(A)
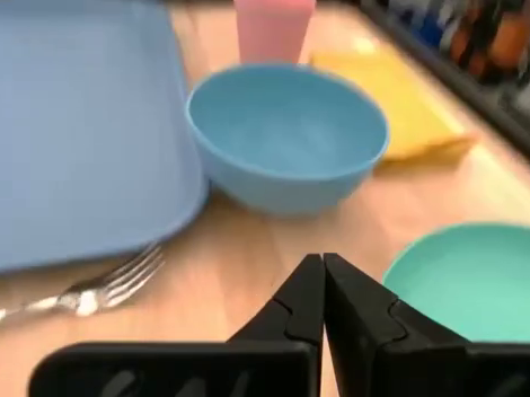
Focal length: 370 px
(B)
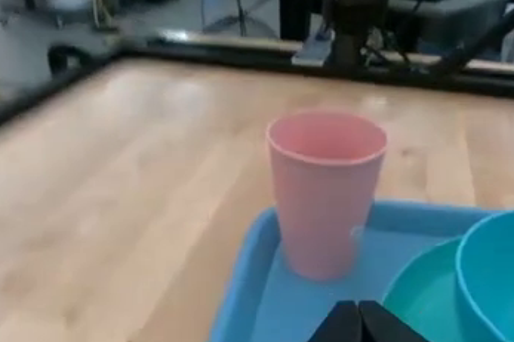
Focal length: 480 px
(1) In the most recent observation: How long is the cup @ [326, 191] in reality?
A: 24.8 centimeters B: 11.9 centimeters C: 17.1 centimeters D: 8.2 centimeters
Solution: B
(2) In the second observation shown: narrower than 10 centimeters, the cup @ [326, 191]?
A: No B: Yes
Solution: B
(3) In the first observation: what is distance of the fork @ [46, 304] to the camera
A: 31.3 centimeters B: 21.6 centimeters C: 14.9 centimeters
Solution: B
